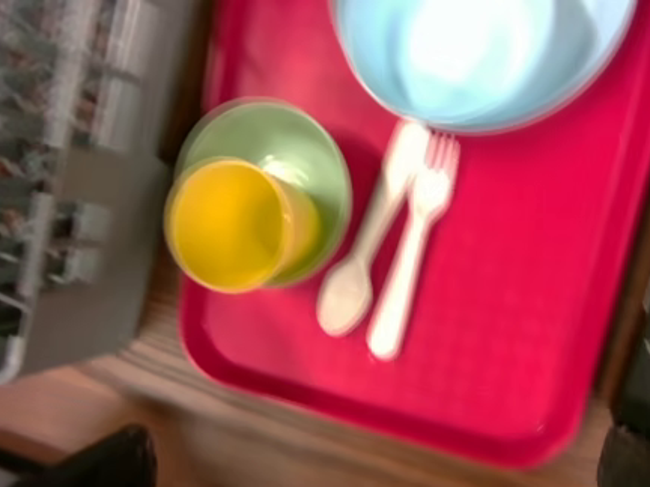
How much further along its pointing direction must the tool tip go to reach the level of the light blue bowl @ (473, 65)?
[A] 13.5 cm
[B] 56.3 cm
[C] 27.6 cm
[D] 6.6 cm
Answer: [C] 27.6 cm
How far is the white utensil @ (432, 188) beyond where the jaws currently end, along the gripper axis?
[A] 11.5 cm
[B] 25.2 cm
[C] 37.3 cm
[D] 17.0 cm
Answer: [B] 25.2 cm
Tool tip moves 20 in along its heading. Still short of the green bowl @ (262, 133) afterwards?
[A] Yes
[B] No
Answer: [B] No
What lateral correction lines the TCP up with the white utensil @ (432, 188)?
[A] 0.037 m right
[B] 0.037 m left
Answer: [A] 0.037 m right
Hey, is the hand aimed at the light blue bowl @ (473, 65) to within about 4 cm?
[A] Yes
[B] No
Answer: [B] No
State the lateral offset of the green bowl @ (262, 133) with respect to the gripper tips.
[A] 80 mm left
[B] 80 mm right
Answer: [A] 80 mm left
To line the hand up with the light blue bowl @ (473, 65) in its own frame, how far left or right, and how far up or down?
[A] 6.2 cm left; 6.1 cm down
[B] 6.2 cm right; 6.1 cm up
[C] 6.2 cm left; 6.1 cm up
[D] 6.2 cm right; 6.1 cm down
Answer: [B] 6.2 cm right; 6.1 cm up
